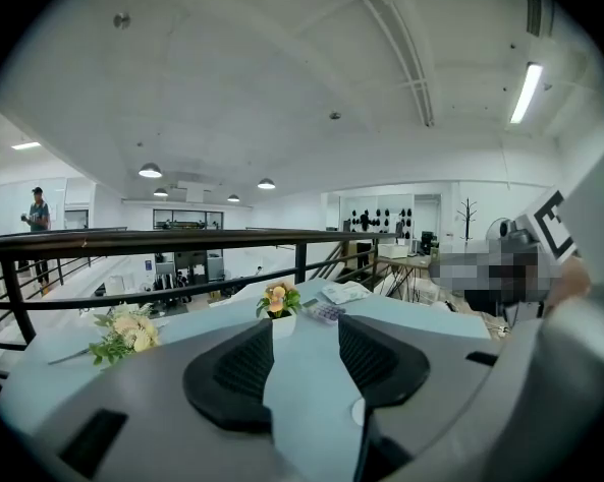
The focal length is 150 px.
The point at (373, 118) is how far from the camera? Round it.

The depth is 259 centimeters.

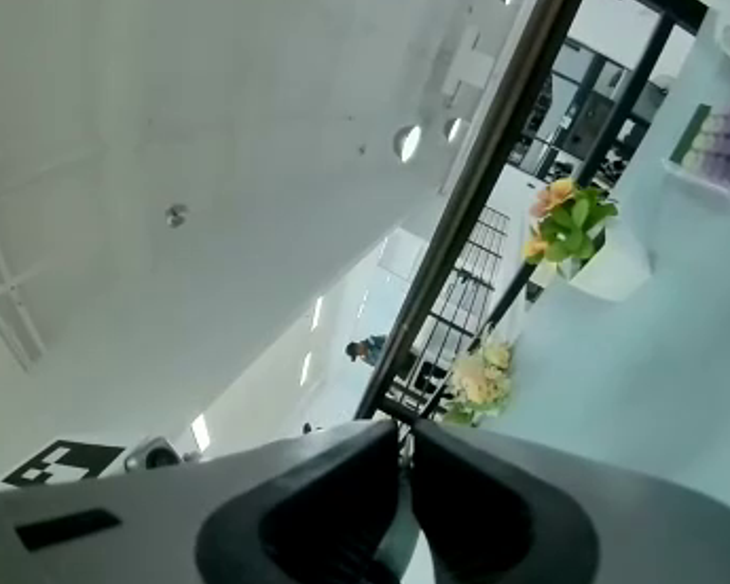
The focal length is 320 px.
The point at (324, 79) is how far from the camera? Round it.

The depth is 339 centimeters.

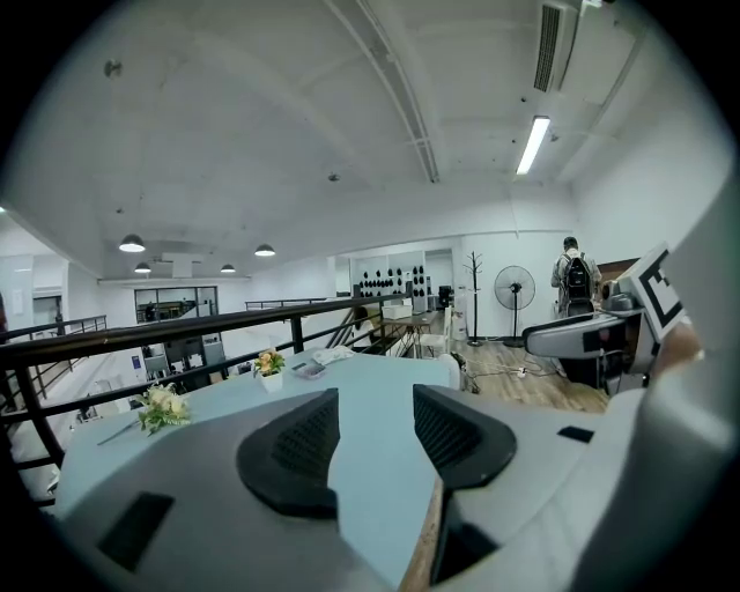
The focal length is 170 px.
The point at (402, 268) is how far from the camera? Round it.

The depth is 535 centimeters.

